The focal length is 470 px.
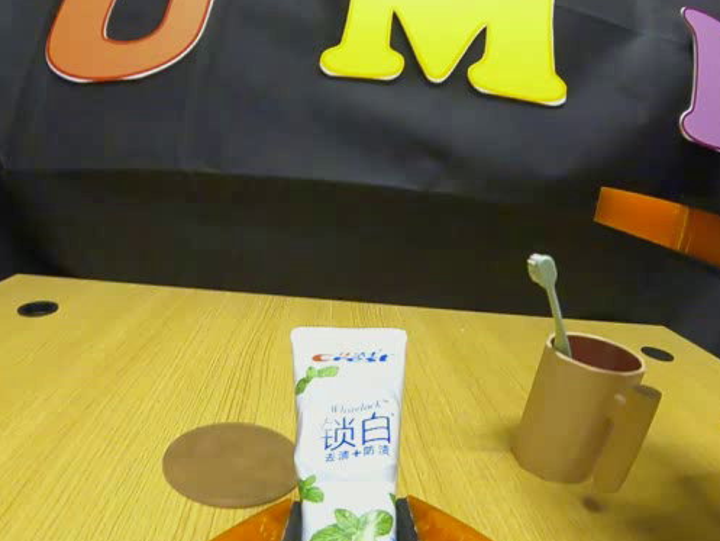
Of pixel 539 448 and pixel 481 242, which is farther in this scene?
pixel 481 242

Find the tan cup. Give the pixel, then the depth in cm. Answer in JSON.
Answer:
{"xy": [584, 416], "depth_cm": 24.9}

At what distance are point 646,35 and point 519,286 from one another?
532mm

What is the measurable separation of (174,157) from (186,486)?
462 millimetres

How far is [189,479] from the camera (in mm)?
234

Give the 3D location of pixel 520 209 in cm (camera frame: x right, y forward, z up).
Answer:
(22.3, 61.7, 10.0)

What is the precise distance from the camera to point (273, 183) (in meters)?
0.571

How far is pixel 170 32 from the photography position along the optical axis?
20.09 inches

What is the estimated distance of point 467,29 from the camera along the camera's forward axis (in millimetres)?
554

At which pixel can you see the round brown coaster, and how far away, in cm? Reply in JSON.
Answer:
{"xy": [229, 464], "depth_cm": 25.4}

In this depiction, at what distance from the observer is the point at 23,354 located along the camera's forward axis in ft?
1.140

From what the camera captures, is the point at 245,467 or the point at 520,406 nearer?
the point at 245,467

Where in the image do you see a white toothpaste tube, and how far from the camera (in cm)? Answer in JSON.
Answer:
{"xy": [348, 467], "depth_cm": 11.8}

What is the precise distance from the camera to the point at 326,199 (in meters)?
0.586

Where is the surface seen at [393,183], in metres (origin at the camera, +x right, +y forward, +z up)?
(0.043, 0.589, 0.128)

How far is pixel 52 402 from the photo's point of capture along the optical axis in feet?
0.936

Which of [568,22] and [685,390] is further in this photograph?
[568,22]

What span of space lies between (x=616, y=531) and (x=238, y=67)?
65.9 cm

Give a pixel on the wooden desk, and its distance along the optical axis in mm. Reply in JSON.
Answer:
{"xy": [12, 425], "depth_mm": 244}

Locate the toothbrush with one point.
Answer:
[546, 277]

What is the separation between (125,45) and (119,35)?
0.93 inches

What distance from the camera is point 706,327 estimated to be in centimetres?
69.4
